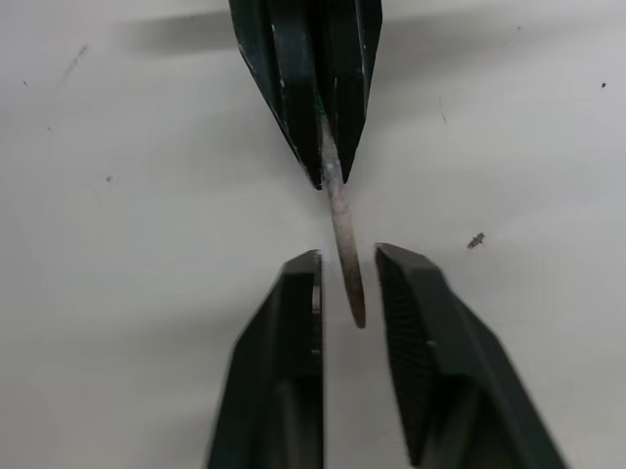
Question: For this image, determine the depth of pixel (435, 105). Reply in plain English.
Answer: Pixel (435, 105) sits about 12.0 cm away.

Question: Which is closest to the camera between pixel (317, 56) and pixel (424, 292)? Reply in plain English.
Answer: Pixel (424, 292).

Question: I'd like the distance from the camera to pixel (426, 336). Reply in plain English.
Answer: Somewhere near 6.4 cm.

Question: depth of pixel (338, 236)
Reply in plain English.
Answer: Approximately 10.0 cm.

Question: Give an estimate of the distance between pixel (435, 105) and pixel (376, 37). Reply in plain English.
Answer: Close to 3.5 cm.

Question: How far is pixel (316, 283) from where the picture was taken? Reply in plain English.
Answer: Its depth is about 7.6 cm.

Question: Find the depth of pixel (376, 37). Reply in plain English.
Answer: Somewhere near 9.5 cm.

